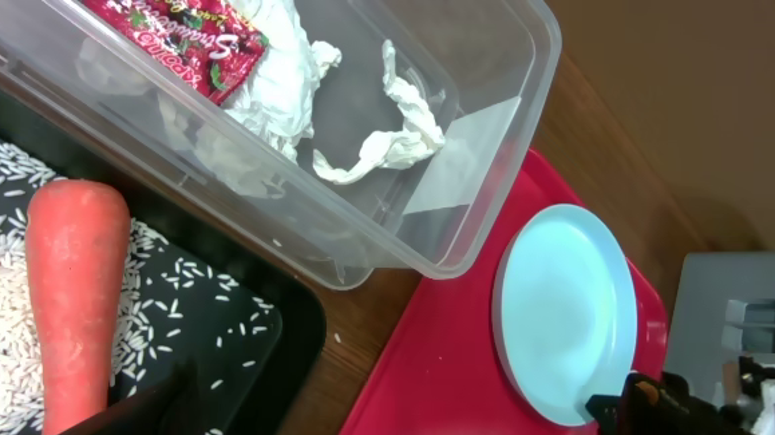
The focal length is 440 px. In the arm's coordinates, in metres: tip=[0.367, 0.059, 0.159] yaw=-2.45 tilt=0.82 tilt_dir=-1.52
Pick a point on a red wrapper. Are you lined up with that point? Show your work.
Red wrapper: at (185, 34)
Going straight down, the gripper lands at: (238, 346)
Offset right in the picture: about -0.044 m
Offset up in the picture: about 0.157 m
Picture right, in the arm's axes = (cos(yaw), sin(yaw)) = (cos(-2.45), sin(-2.45)) = (-0.770, -0.638)
Picture up, in the arm's axes = (-sin(yaw), cos(yaw)) = (0.638, -0.770)
Move = offset right * picture right + offset up * picture up = -0.044 * (-0.770, -0.638) + 0.157 * (0.638, -0.770) = (0.134, -0.093) m
New position = tip + move = (0.367, 0.059) + (0.134, -0.093) = (0.501, -0.034) m
Length of the move = sqrt(0.134^2 + (-0.093)^2) = 0.163 m
Lined up (within 0.02 m)? 0.163 >= 0.02, so no
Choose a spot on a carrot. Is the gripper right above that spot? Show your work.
Carrot: at (70, 308)
Going straight down, the gripper lands at: (238, 346)
Offset right in the picture: about -0.073 m
Offset up in the picture: about 0.018 m
Picture right, in the arm's axes = (cos(yaw), sin(yaw)) = (cos(-2.45), sin(-2.45)) = (-0.770, -0.638)
Picture up, in the arm's axes = (-sin(yaw), cos(yaw)) = (0.638, -0.770)
Move = offset right * picture right + offset up * picture up = -0.073 * (-0.770, -0.638) + 0.018 * (0.638, -0.770) = (0.068, 0.033) m
New position = tip + move = (0.367, 0.059) + (0.068, 0.033) = (0.435, 0.092) m
Length of the move = sqrt(0.068^2 + 0.033^2) = 0.076 m
Lined up (within 0.02 m)? 0.076 >= 0.02, so no
